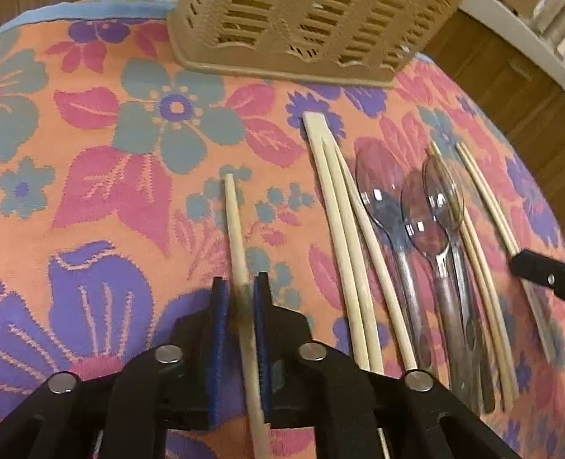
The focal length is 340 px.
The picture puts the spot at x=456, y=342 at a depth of 17.1 centimetres.
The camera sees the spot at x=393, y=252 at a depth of 17.9 centimetres.
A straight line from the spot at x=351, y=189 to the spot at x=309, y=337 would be 10.8 centimetres long.
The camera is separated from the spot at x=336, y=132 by 20.6 centimetres.
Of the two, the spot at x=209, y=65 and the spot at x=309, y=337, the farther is the spot at x=209, y=65.
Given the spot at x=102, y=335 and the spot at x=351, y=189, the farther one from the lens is the spot at x=351, y=189.
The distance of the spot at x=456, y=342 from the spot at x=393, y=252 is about 6.7 centimetres.
